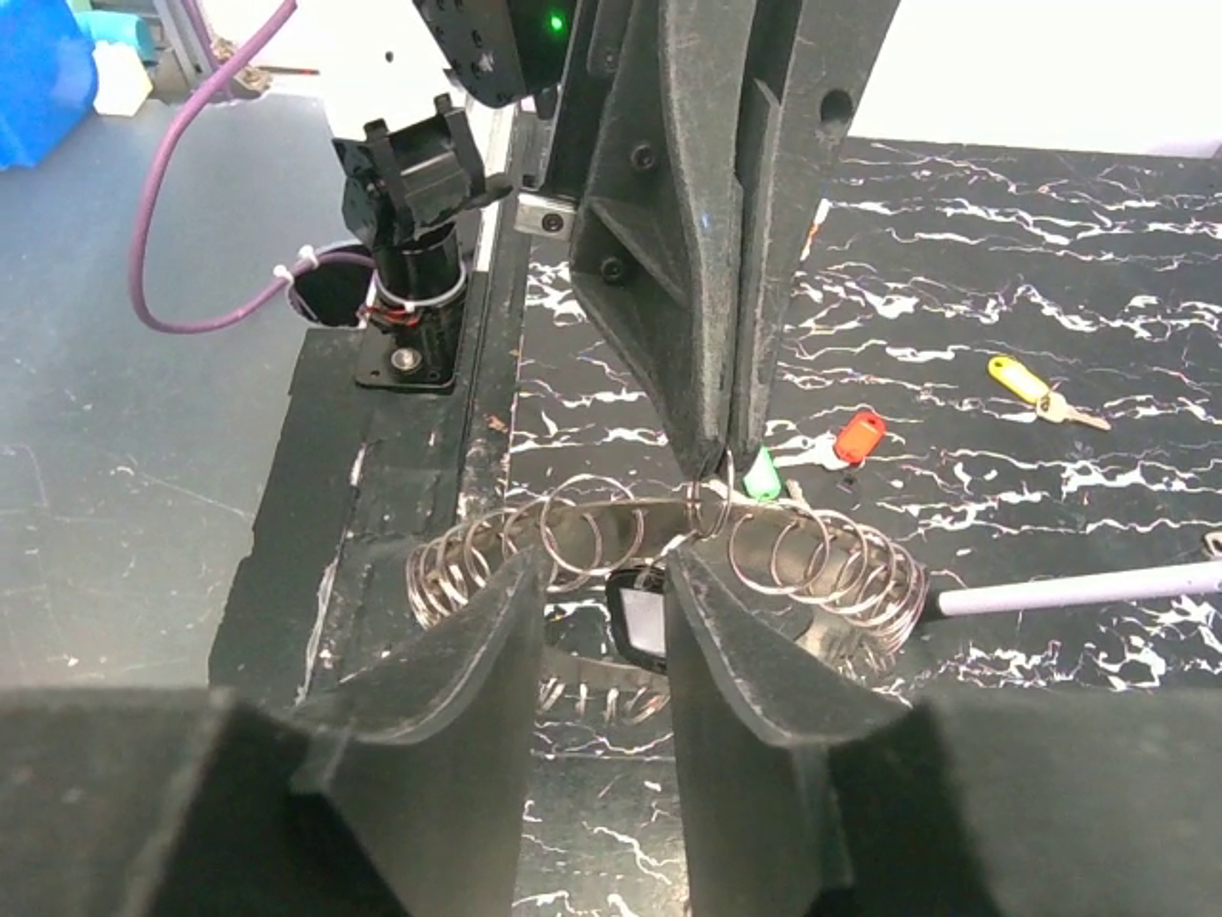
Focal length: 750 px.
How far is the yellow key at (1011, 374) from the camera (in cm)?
54.1
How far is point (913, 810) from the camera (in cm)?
3.5
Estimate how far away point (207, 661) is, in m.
0.41
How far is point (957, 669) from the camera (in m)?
0.43
